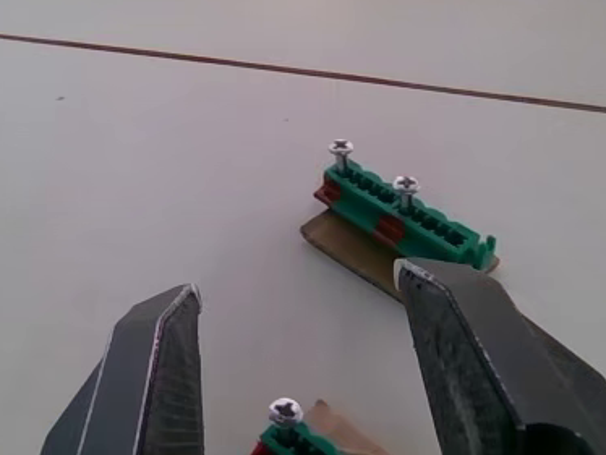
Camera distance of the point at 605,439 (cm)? 6.3 centimetres from the camera.
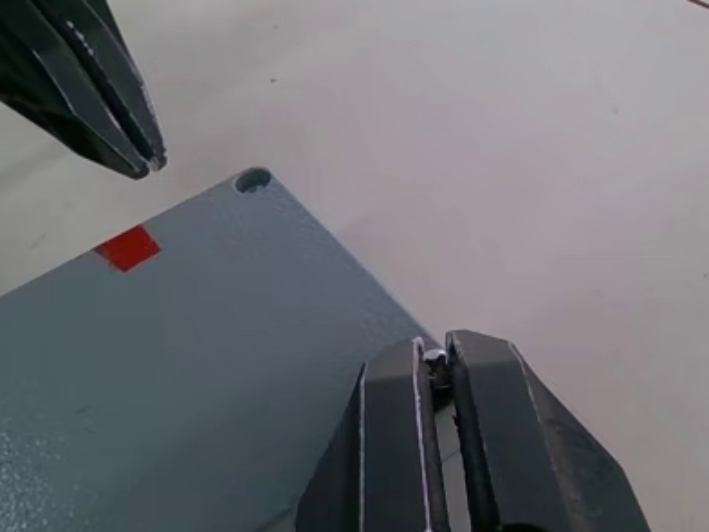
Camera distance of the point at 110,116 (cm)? 15.2 centimetres from the camera.
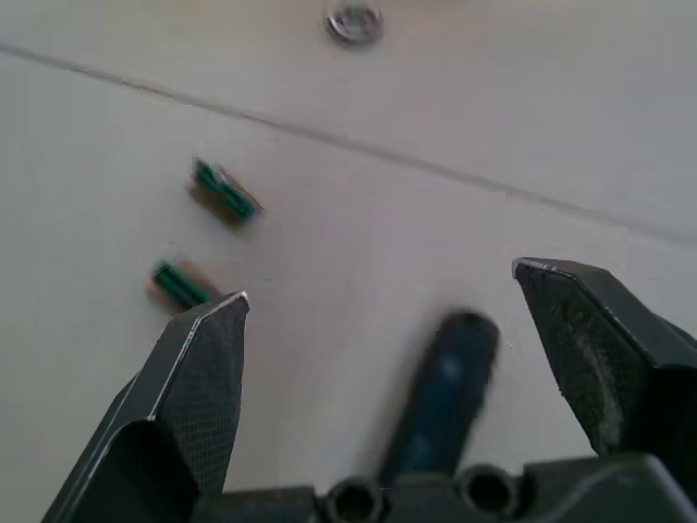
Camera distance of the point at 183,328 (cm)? 7.6 centimetres from the camera.
